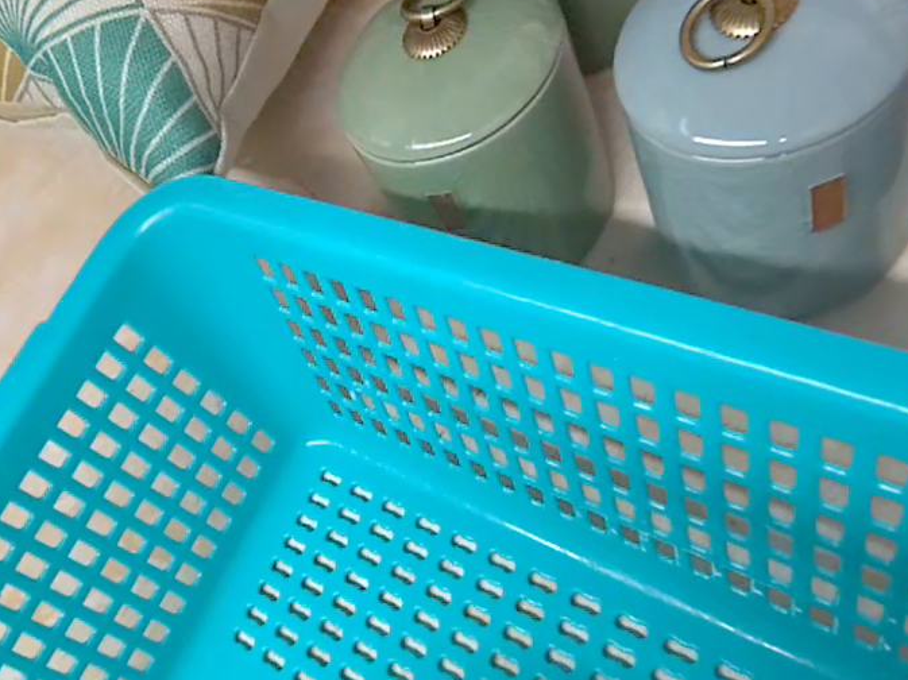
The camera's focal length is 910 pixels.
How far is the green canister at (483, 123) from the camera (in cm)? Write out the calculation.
Actual size: about 7.6 cm
Edges: (363, 162), (585, 91)
Size in pixels = sqrt((585 - 363)^2 + (162 - 91)^2) = 233 px
Depth = focal length * actual size / size in pixels = 910 * 7.6 / 233 = 29.7 cm
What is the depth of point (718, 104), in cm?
24.4
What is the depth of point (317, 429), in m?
0.355
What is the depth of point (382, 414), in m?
0.315
